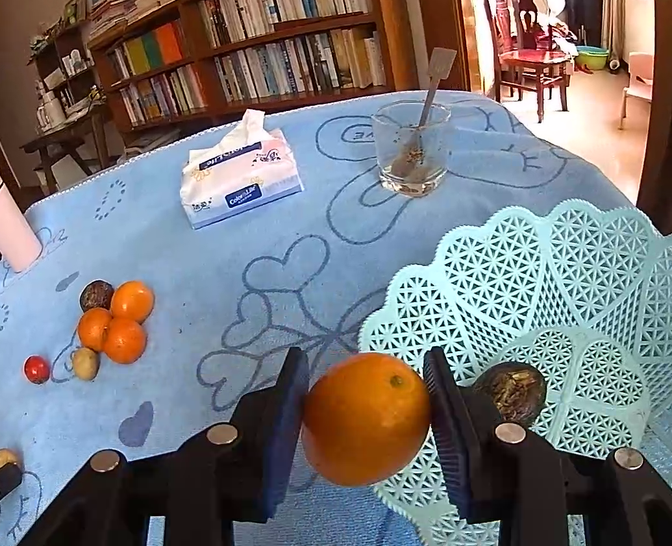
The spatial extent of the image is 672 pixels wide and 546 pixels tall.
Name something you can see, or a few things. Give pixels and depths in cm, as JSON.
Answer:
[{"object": "basket", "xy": [627, 289], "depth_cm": 19.5}, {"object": "dark fruit", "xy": [510, 389], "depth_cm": 17.7}, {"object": "orange", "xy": [365, 419], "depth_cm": 10.2}]

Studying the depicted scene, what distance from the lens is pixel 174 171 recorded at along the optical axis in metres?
0.508

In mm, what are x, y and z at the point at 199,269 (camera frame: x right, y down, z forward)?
(-127, -2, 354)

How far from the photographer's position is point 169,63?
4.962ft

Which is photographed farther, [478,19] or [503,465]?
[478,19]

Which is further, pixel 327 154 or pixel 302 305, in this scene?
pixel 327 154

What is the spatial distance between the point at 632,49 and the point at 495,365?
4.369 meters

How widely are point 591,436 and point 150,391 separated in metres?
0.287

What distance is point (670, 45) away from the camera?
0.369m

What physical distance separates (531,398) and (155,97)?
205.8cm

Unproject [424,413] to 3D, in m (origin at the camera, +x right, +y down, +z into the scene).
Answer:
(0.024, 0.040, 0.105)

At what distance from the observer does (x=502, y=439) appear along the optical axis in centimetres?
7.3

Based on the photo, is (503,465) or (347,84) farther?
(347,84)

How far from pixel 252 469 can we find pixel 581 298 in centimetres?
22.4

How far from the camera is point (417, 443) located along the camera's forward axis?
10.5 centimetres

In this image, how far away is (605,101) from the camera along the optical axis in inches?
92.67

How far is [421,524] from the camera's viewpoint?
13.2cm

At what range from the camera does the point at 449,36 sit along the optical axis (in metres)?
1.140
